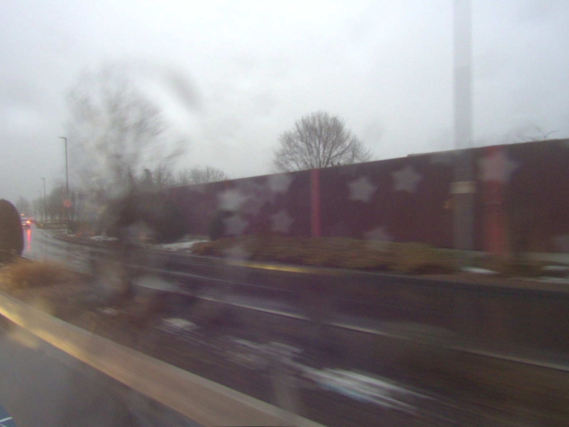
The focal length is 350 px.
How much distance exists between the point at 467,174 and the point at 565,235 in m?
2.91

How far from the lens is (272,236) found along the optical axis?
1306cm

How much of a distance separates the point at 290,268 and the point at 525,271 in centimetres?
521

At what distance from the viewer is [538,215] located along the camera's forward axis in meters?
8.99

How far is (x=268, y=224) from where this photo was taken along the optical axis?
515 inches

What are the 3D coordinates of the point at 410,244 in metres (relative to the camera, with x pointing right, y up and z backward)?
(3.16, -0.77, -9.27)

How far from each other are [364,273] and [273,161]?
1425 inches

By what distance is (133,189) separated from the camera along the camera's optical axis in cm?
508

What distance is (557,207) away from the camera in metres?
8.78

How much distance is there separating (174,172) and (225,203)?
41.9 ft

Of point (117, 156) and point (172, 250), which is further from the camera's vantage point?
point (172, 250)

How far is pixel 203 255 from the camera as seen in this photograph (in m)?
12.7

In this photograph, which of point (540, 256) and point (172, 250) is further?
point (540, 256)

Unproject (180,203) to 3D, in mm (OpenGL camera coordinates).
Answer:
(-1686, 167, -5628)

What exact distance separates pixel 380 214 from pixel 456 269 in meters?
3.85

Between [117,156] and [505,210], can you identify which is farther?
[505,210]

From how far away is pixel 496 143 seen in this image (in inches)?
370

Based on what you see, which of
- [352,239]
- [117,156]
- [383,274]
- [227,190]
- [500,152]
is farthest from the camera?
[227,190]

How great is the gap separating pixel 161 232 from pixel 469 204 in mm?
8181

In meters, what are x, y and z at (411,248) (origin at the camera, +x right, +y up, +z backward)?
(3.11, -0.83, -9.04)

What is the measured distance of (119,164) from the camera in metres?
5.04

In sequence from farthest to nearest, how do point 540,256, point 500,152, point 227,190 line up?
point 227,190 > point 500,152 > point 540,256

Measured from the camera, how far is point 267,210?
15724mm
